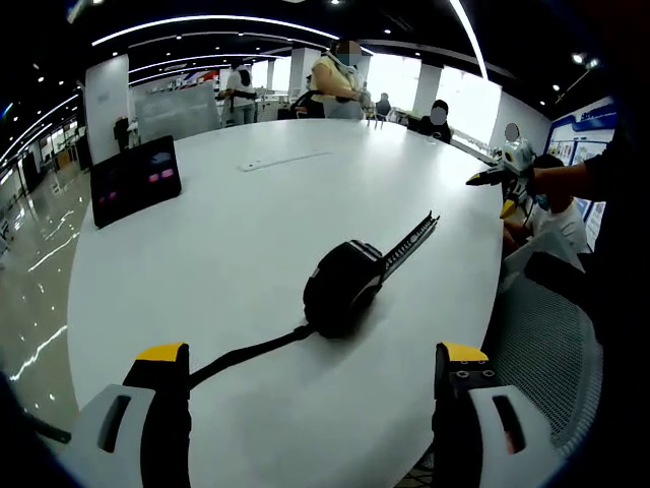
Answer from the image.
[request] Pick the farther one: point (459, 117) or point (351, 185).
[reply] point (459, 117)
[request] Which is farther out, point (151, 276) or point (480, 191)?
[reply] point (480, 191)
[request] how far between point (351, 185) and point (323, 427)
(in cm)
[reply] 47.5 centimeters
